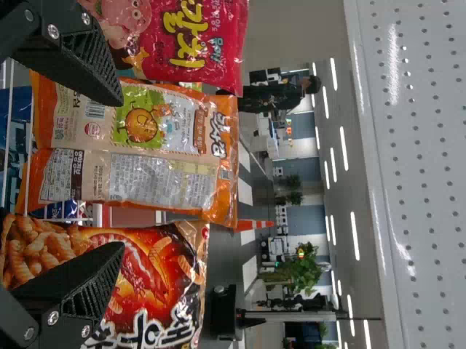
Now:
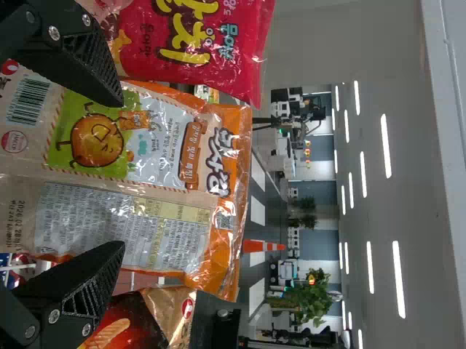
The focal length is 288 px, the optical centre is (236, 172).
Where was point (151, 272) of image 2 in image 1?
[180, 209]
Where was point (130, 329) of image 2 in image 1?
[172, 243]
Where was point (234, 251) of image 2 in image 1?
[232, 195]
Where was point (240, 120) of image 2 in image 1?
[229, 105]
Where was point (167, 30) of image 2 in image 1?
[173, 45]
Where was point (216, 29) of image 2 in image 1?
[208, 42]
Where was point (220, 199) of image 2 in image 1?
[221, 160]
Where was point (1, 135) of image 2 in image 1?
[84, 125]
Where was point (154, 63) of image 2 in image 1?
[166, 69]
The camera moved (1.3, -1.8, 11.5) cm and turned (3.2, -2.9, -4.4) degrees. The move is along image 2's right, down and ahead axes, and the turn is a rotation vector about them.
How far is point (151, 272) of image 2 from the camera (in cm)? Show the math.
In image 1: (180, 209)
Lens distortion: small
With the camera's turn undone = (180, 209) rotated by (-3.2, 2.9, 4.4) degrees = (191, 221)
Disparity in y = 221 − 272 = -51 px
Pixels from centre = 221 − 172 = 49 px
Depth = (focal length × move down − pixels from centre × move ahead) / disparity = (288 × (-1.8) − 49 × 11.5) / (-51) = (-518.4 − 563.5) / (-51) = -1081.9 / (-51) = 21.2 cm
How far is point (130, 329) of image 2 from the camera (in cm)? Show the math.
In image 1: (172, 243)
Lens distortion: small
With the camera's turn undone = (172, 243) rotated by (-3.2, 2.9, 4.4) degrees = (180, 255)
Disparity in y = 255 − 329 = -74 px
Pixels from centre = 255 − 172 = 83 px
Depth = (focal length × move down − pixels from centre × move ahead) / disparity = (288 × (-1.8) − 83 × 11.5) / (-74) = (-518.4 − 954.5) / (-74) = -1472.9 / (-74) = 19.9 cm
